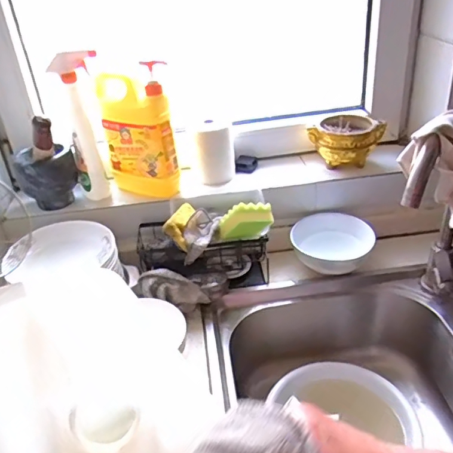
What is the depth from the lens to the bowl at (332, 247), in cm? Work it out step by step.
Edge pixels: (290, 240), (376, 240)
Actual size parallel to the image plane ≈ 15.9 cm
Size in the image = 376 − 290 = 86 px
Focal length ≈ 470 px
Distance from the camera = focal length × actual size ÷ size in the image = 470 × 15.9 ÷ 86 = 86.9 cm
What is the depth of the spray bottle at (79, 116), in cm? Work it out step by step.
Edge pixels: (75, 50), (91, 200)
Actual size parallel to the image plane ≈ 26.8 cm
Size in the image = √((91 − 75)² + (200 − 50)²) = 151 px
Distance from the camera = focal length × actual size ÷ size in the image = 470 × 26.8 ÷ 151 = 83.4 cm
